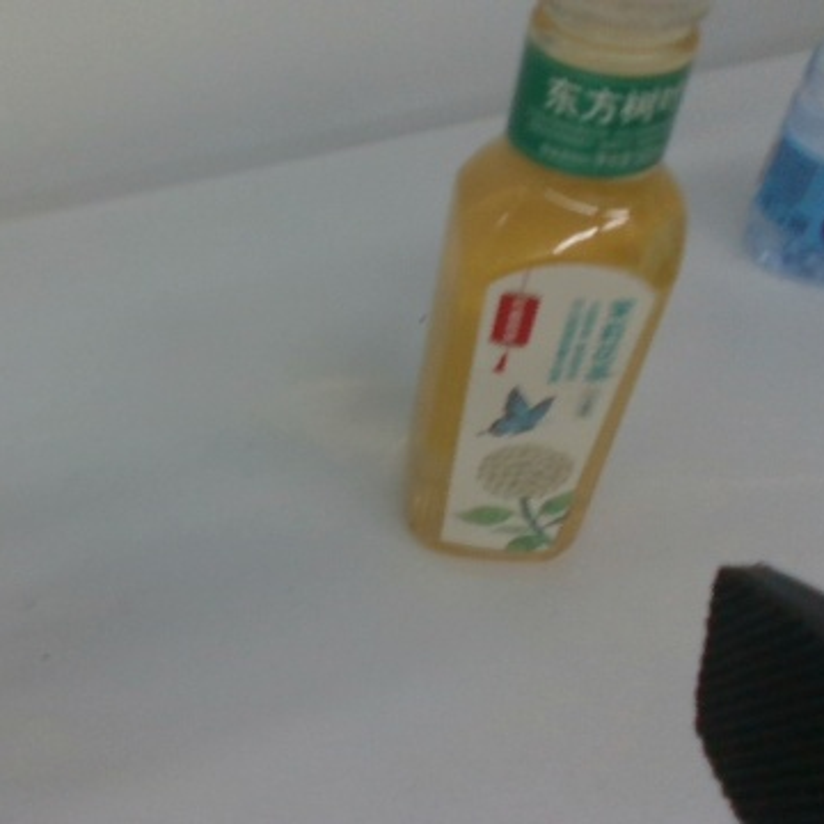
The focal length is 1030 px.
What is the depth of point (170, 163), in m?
0.587
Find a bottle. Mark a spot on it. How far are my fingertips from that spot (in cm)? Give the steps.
Where the fingertips would meet: at (295, 666), depth ≈ 11.9 cm
Bottle: at (564, 236), depth ≈ 25.9 cm
Ahead = object depth - fingertip depth = 25.9 - 11.9 = 14.0 cm
Right of the fingertips ≈ 7.1 cm
Down from the fingertips ≈ -7.4 cm
Distance = sqrt(ahead^2 + right^2 + down^2) = sqrt(14.0^2 + 7.1^2 + (-7.4)^2) = 17.4 cm
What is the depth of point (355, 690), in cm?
33.7
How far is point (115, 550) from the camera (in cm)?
37.7
